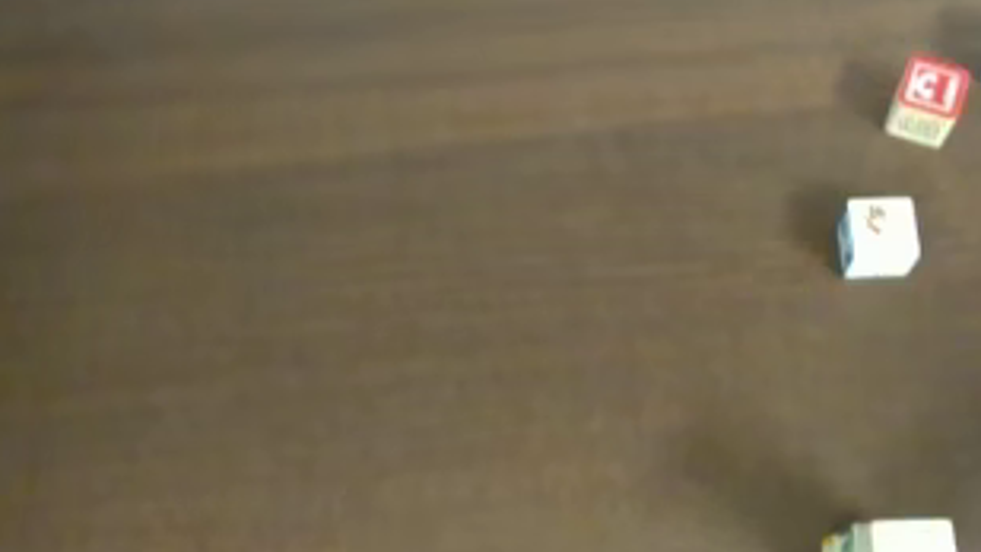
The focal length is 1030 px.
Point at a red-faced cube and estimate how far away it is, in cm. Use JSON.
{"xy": [934, 90], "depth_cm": 51.7}
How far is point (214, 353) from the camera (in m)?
0.523
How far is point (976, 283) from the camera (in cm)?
51.0
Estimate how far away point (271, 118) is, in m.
0.573
